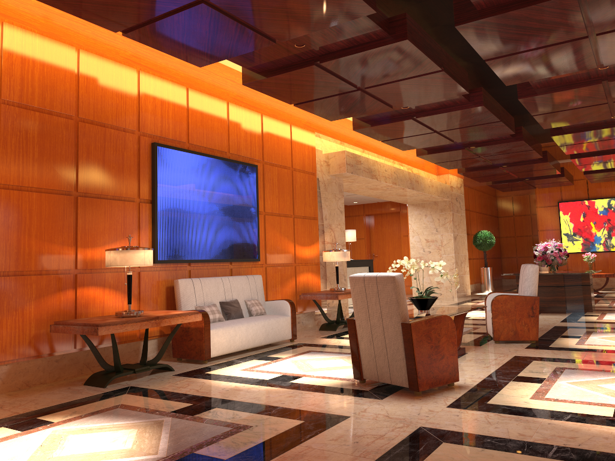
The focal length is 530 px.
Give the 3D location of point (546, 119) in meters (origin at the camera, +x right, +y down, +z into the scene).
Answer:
(3.90, -1.47, 8.68)

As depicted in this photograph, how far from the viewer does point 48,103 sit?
534cm

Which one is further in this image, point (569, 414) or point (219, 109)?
point (219, 109)

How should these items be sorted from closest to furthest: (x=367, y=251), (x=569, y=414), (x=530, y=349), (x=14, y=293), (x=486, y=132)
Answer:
(x=569, y=414)
(x=14, y=293)
(x=530, y=349)
(x=486, y=132)
(x=367, y=251)

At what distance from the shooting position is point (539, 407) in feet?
12.2

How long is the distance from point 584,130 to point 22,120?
9015mm

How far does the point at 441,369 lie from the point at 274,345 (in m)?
3.24

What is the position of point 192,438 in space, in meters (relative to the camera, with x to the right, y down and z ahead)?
(-0.72, 1.43, 3.31)

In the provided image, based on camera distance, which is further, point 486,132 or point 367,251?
point 367,251

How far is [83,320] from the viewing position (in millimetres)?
5037

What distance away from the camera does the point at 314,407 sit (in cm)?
394

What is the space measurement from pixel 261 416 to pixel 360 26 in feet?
12.1

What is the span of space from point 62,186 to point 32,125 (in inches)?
25.7

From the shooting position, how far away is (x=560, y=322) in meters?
8.54

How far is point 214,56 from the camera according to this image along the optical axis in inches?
221

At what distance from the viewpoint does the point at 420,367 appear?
4.14m

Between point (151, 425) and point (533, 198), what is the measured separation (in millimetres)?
19409

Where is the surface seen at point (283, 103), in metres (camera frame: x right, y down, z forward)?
(-0.40, -1.78, 8.95)

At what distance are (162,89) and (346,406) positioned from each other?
452cm

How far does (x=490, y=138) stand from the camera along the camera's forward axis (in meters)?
10.4

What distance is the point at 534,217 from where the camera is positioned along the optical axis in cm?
2027

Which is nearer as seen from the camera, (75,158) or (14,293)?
(14,293)

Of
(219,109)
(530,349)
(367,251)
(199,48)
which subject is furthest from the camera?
(367,251)
